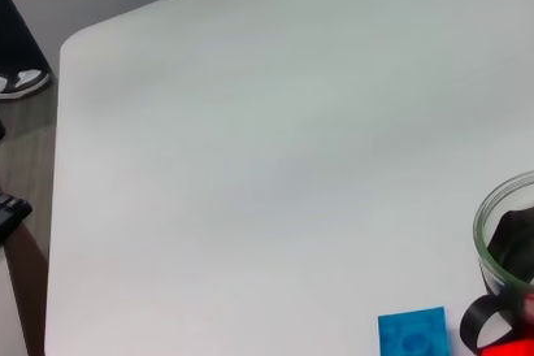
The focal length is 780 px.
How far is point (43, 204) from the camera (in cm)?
171.1
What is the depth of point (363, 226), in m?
0.44
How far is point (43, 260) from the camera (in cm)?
97.2
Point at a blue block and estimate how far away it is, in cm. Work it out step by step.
Location: (413, 342)
Edge pixels: (380, 352), (448, 341)
Size in pixels = √((448 − 380)² + (352 − 341)²) = 69 px
True size ≈ 3.1 cm
Depth = focal length × true size / size in pixels = 780 × 3.1 / 69 = 35.0 cm
